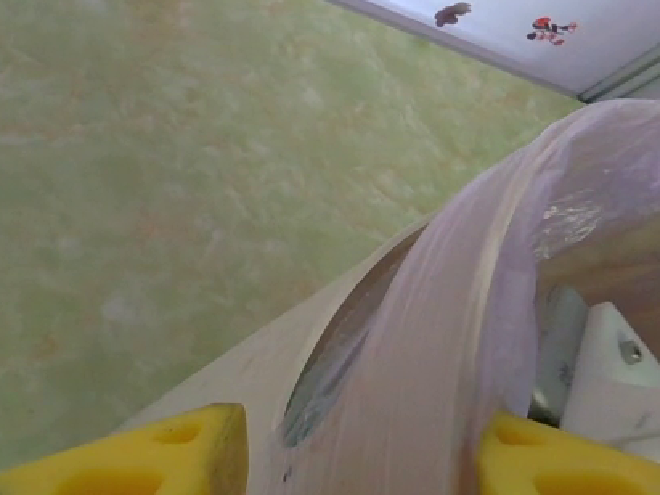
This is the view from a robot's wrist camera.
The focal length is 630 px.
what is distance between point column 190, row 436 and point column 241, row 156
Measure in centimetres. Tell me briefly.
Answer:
Looks like 39.1 centimetres.
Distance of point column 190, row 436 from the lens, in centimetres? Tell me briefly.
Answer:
Close to 8.1 centimetres.
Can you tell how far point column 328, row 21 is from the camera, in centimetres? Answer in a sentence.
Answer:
The camera is 57.4 centimetres from point column 328, row 21.
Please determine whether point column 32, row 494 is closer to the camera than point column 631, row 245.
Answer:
Yes
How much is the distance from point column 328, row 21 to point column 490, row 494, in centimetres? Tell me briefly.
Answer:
55.7 centimetres or so.
